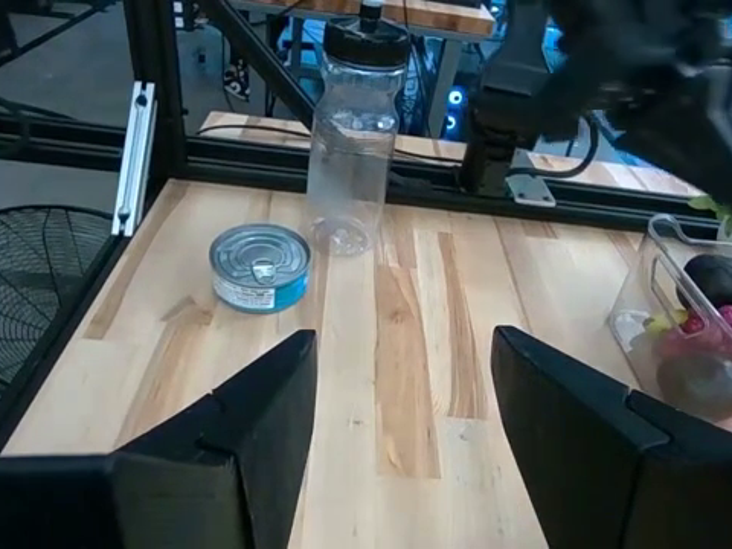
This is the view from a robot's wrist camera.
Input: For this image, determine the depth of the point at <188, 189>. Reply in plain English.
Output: The point at <188, 189> is at a depth of 54.2 centimeters.
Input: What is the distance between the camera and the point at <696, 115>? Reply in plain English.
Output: Measured from the camera, the point at <696, 115> is 25.2 centimeters away.
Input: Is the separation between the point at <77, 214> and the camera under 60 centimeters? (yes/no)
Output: no
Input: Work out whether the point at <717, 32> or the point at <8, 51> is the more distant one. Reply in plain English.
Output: Looking at the point at <717, 32> and the point at <8, 51>, the one further back is the point at <8, 51>.
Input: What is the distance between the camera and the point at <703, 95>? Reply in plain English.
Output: The point at <703, 95> appears at a camera distance of 24.6 centimeters.
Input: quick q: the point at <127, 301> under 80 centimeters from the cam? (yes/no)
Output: yes
